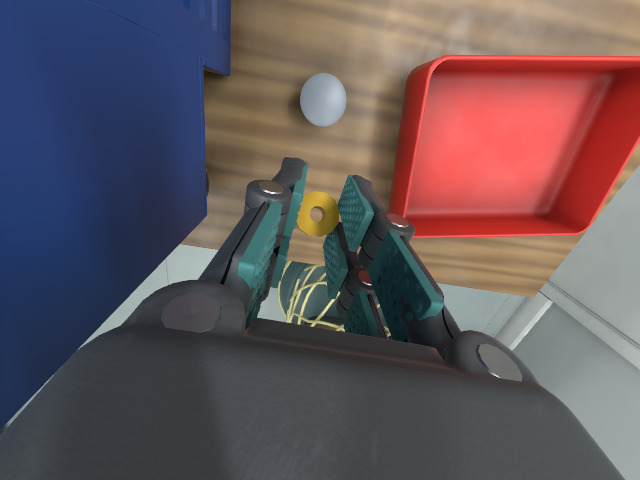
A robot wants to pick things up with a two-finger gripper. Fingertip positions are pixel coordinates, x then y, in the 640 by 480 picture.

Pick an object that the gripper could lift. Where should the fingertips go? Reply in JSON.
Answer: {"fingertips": [[293, 77], [349, 125]]}

